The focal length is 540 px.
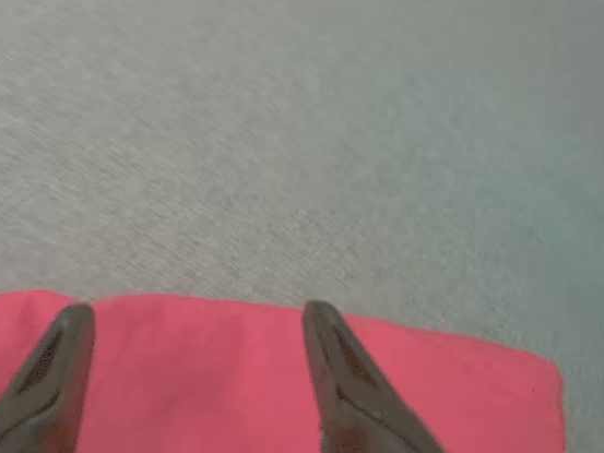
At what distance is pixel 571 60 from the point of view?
1.156 feet

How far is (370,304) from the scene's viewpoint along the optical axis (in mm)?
198

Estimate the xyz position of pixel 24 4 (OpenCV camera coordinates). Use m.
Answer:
(-0.130, -0.106, 0.241)

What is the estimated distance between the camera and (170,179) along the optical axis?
0.20 m

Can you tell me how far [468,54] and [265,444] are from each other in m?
0.25

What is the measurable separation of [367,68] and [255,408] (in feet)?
0.62

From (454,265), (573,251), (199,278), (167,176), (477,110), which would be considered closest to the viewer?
(199,278)

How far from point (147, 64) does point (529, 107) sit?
7.79 inches

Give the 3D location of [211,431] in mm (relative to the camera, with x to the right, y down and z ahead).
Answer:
(-25, 59, 148)

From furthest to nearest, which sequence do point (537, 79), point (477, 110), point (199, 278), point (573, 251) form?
1. point (537, 79)
2. point (477, 110)
3. point (573, 251)
4. point (199, 278)

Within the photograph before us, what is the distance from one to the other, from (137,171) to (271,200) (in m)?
0.05

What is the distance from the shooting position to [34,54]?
220 mm

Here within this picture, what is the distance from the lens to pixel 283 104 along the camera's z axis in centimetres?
24.5

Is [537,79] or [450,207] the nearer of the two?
[450,207]

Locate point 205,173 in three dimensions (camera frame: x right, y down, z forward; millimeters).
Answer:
(-37, -21, 206)

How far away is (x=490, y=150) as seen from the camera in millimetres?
276

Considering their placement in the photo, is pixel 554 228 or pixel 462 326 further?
pixel 554 228

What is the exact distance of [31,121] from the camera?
195 millimetres

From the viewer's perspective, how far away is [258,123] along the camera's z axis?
232mm

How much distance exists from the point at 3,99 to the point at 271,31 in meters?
0.14

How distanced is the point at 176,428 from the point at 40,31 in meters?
0.19

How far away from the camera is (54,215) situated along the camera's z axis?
17.3cm

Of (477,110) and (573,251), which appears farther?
(477,110)
